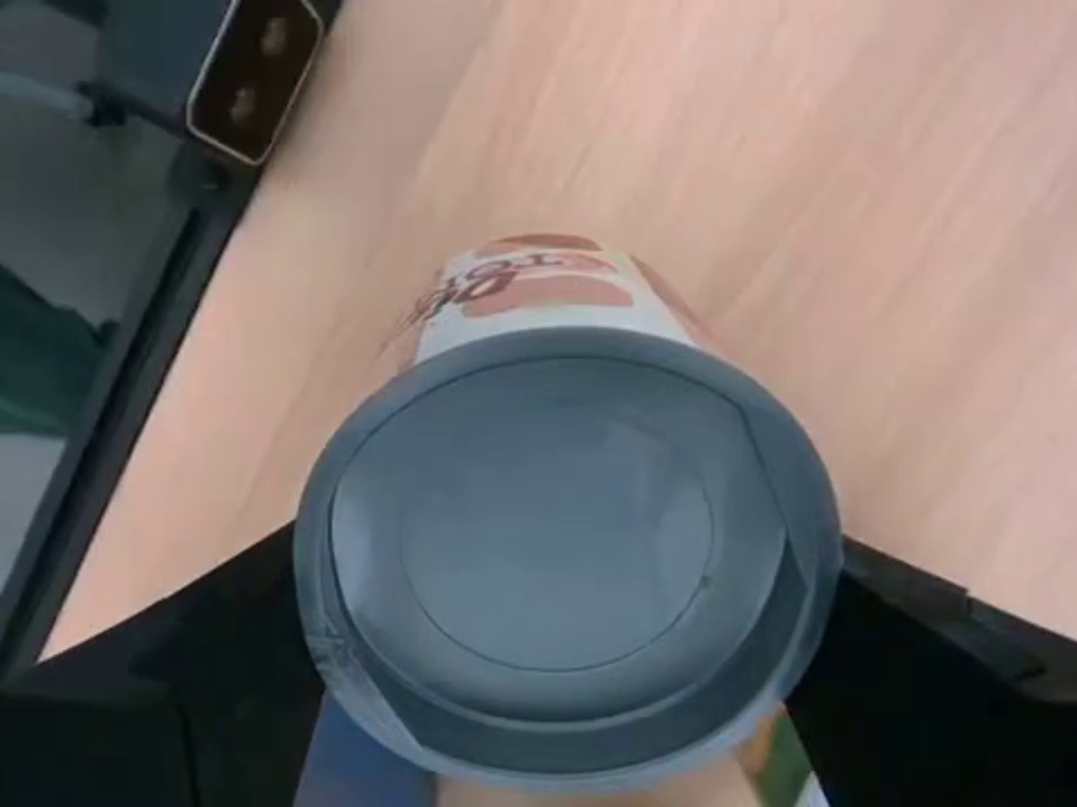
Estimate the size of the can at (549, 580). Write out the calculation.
Physical size ≈ 5.8 cm
Endpoints: (418, 763), (710, 358)
Size in pixels = √((710 - 418)² + (763 - 358)²) = 499 px
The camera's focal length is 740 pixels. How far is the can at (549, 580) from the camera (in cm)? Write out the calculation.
Distance from the camera = focal length · physical size / size in pixels = 740 · 5.8 / 499 = 8.6 cm
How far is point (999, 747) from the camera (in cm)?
6.2
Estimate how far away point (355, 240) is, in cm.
20.3
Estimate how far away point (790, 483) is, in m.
0.082
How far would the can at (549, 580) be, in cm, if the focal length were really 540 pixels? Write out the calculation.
Distance from the camera = focal length · physical size / size in pixels = 540 · 5.8 / 499 = 6.3 cm
